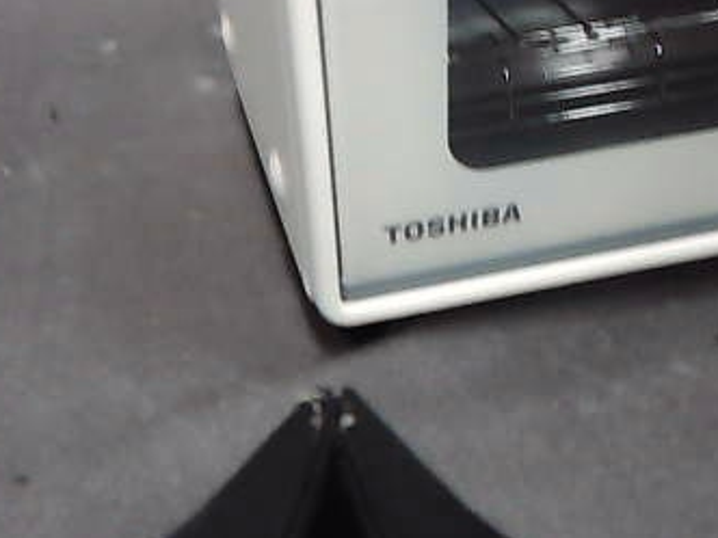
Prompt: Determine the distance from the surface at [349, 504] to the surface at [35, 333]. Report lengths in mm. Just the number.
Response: 256

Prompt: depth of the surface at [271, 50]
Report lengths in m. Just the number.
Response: 0.280

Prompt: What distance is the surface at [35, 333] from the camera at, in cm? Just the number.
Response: 33.6

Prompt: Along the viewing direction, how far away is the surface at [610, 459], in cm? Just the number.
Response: 27.8

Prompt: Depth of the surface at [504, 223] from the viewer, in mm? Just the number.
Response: 287

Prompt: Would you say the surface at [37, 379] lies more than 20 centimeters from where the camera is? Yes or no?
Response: yes

